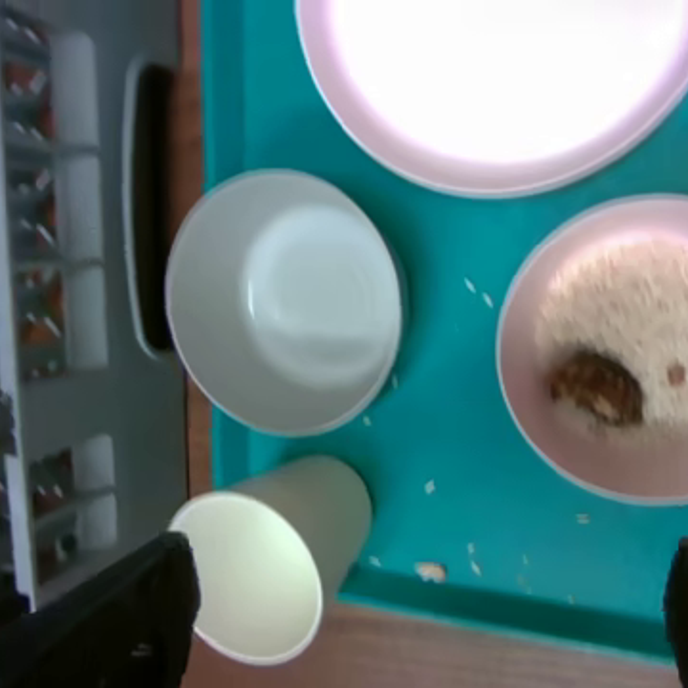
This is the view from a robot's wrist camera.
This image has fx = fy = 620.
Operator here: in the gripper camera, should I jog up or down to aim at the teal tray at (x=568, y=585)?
down
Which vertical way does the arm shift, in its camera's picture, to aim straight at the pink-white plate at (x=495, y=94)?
up
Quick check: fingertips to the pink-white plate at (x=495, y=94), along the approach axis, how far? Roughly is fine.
around 23 cm
